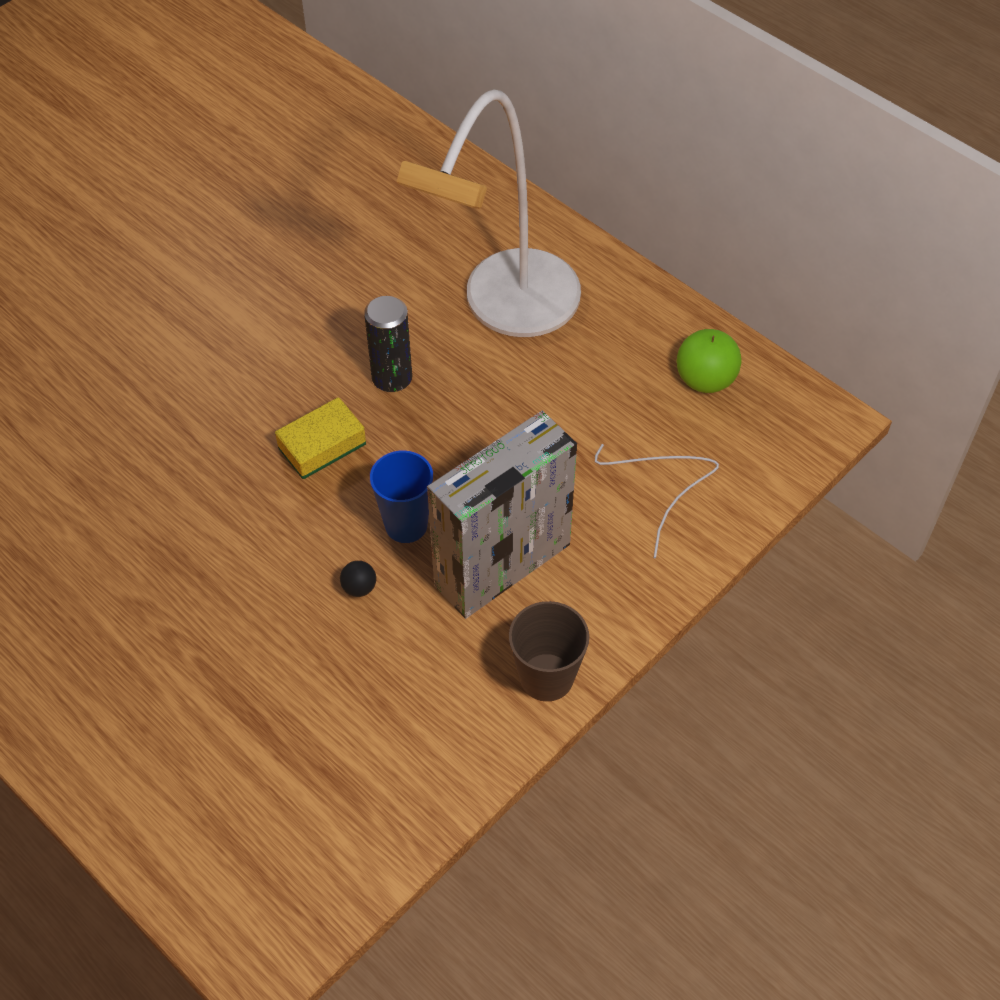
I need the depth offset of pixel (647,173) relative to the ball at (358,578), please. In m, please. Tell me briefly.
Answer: The difference in camera distance, pixel (647,173) minus the ball at (358,578), is 0.75 metres.
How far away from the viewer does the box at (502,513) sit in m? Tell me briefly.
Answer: Looking through the camera, the box at (502,513) is about 1.60 metres away.
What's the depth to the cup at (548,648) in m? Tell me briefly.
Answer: The camera sees the cup at (548,648) at a depth of 1.68 metres.
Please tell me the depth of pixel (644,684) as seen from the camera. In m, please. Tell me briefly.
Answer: The distance from the camera to pixel (644,684) is 2.46 metres.
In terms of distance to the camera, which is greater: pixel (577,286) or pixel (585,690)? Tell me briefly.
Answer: Of pixel (577,286) and pixel (585,690), the more distant from the viewpoint is pixel (577,286).
